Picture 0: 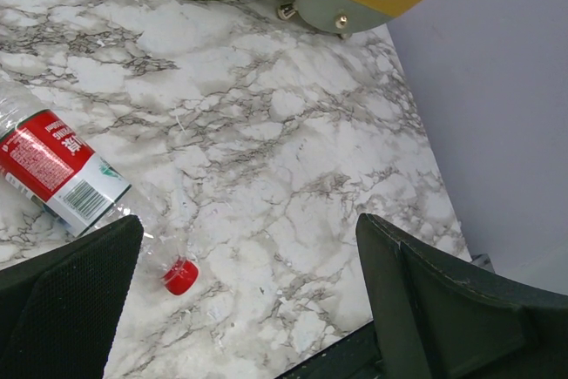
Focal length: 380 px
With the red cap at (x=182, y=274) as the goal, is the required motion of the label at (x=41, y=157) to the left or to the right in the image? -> Right
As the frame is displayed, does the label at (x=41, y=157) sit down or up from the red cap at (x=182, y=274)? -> Up
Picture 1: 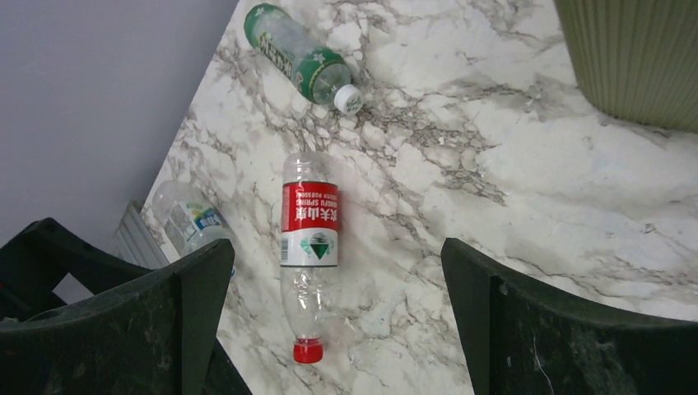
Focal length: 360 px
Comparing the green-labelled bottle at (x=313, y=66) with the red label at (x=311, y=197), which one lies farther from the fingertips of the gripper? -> The green-labelled bottle
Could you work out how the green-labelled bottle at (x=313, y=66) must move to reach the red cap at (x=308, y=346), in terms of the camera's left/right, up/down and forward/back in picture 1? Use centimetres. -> 0.3 centimeters to the left, then 30.3 centimeters down, then 1.9 centimeters back
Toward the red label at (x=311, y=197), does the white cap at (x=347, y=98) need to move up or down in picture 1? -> Down
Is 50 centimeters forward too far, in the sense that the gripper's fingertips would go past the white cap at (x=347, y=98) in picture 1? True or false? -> True
